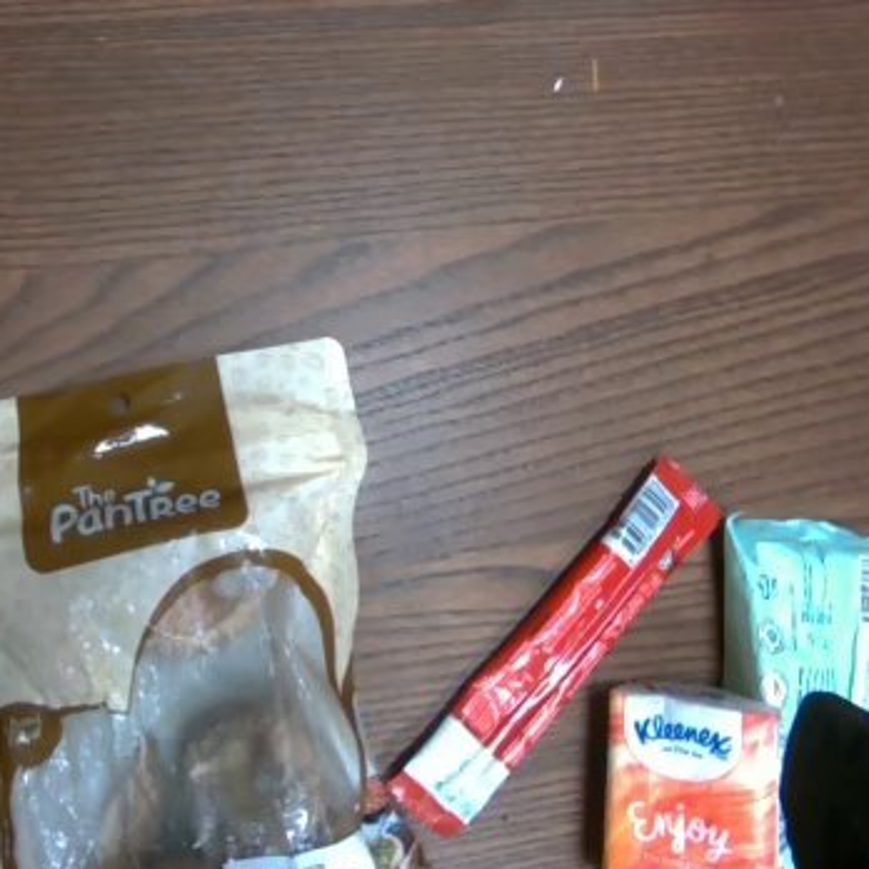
Which is the far one, the brown snack pouch at (121,533) or the teal packet at (820,603)?
=> the teal packet
What's the depth of the orange Kleenex pack at (692,777) in this frame?
=> 26.7 cm
What would a ruler say the red stick packet at (508,702) is, lengthwise?
=> 15.8 cm
